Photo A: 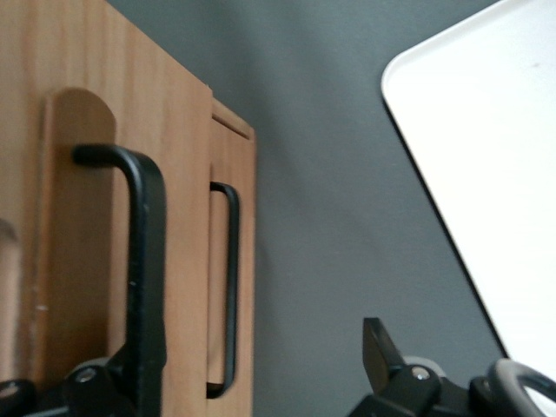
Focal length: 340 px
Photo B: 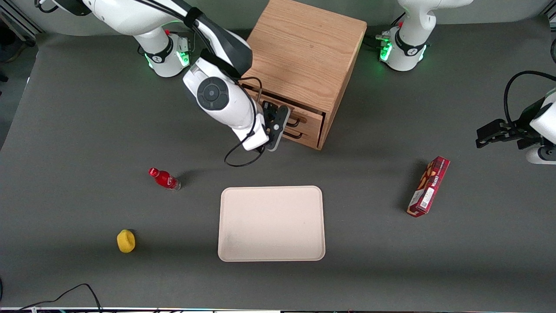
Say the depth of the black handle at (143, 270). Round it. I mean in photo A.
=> Approximately 12 cm
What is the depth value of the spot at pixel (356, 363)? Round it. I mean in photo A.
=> Approximately 35 cm
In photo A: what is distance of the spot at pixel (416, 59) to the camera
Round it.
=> Approximately 34 cm
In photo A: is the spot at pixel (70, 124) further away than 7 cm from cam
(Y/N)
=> Y
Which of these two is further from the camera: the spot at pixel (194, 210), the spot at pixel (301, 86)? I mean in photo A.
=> The spot at pixel (301, 86)
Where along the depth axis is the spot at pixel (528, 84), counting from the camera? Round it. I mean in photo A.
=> Approximately 32 cm
